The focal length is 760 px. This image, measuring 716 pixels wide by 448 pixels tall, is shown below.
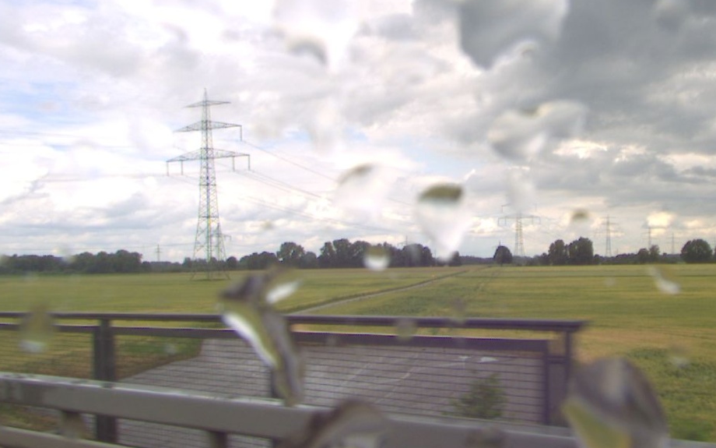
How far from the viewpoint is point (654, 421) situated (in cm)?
2275

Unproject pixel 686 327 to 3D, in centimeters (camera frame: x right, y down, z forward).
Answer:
(2484, 744, 5486)

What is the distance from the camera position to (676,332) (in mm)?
52491

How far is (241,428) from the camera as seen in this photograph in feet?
99.6

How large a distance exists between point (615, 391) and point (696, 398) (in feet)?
10.9

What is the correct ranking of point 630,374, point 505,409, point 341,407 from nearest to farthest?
point 341,407, point 505,409, point 630,374

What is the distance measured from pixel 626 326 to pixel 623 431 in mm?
37673

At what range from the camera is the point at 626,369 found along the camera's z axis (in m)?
34.7

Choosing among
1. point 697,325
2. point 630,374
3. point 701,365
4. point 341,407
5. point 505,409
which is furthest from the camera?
point 697,325

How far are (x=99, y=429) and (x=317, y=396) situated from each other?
7.91 feet

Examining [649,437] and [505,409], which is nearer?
[505,409]

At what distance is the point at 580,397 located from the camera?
375cm

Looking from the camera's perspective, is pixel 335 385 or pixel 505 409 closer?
pixel 335 385

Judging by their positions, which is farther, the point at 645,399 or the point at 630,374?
the point at 630,374

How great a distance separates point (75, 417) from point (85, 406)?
0.92ft

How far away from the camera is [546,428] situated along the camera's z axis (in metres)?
22.4

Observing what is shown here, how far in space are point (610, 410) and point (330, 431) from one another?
10.8 meters

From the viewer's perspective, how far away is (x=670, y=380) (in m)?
30.5

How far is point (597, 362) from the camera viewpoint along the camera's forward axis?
1536 inches

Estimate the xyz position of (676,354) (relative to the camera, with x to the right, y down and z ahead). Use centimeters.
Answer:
(1752, 684, 3995)

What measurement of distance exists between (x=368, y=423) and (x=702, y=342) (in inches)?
1011

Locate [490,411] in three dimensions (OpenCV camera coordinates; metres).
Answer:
(1.30, 1.77, 7.29)

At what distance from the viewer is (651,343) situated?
45.2m
